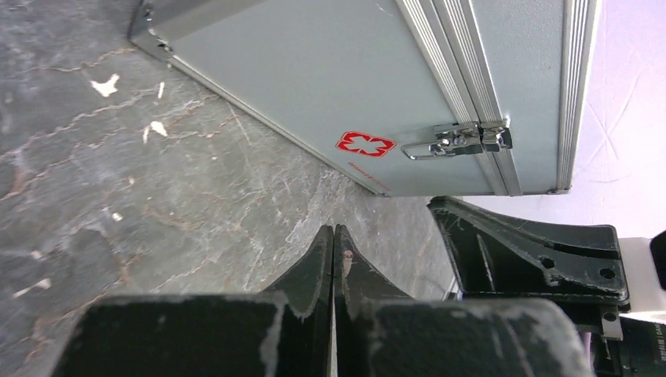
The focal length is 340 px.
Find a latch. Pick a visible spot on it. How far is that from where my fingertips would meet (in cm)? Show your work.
Where the fingertips would meet: pixel (333, 232), depth: about 14.9 cm
Latch: pixel (473, 137), depth: about 17.8 cm
Forward = object depth - fingertip depth = 17.8 - 14.9 = 2.9 cm
Right of the fingertips: about 7.3 cm
Down from the fingertips: about -4.6 cm
Straight-line distance = sqrt(forward^2 + right^2 + down^2) = sqrt(2.9^2 + 7.3^2 + (-4.6)^2) = 9.1 cm
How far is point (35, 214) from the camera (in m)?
0.113
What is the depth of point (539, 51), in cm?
12.3
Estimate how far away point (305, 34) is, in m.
0.131
